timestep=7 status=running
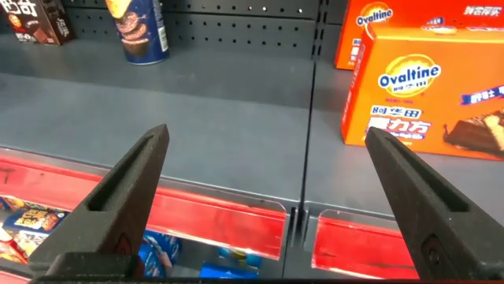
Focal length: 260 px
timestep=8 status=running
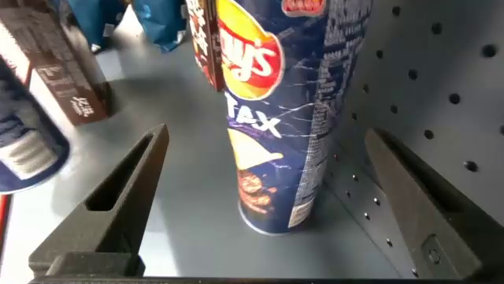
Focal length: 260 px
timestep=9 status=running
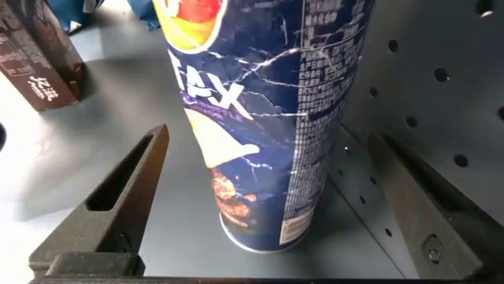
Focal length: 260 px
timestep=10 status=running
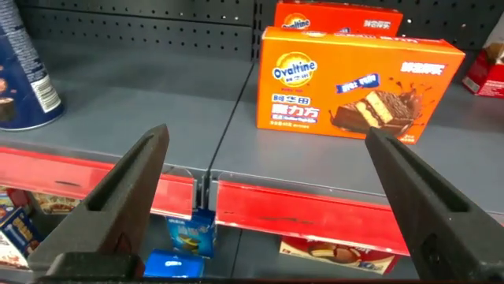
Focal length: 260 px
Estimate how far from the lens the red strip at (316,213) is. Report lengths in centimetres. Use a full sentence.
From the viewpoint of this photo, the red strip at (316,213) is 22.4cm away.
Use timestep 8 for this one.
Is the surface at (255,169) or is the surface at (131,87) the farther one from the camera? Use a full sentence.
Between the surface at (255,169) and the surface at (131,87), the one lying at greater depth is the surface at (131,87).
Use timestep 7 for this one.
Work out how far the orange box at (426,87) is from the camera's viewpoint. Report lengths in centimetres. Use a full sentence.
From the lens, the orange box at (426,87) is about 19.7cm away.
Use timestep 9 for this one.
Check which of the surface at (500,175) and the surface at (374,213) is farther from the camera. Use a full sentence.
Comparing the surface at (374,213) and the surface at (500,175), the more distant object is the surface at (374,213).
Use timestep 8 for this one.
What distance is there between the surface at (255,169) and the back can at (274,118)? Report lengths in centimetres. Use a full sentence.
The distance from the surface at (255,169) to the back can at (274,118) is 4.9cm.
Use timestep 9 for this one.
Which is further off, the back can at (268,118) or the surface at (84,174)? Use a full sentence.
Depth comparison of the back can at (268,118) and the surface at (84,174): the farther is the surface at (84,174).
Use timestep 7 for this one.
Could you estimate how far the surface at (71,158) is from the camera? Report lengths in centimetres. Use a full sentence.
The range from the camera to the surface at (71,158) is 23.2cm.
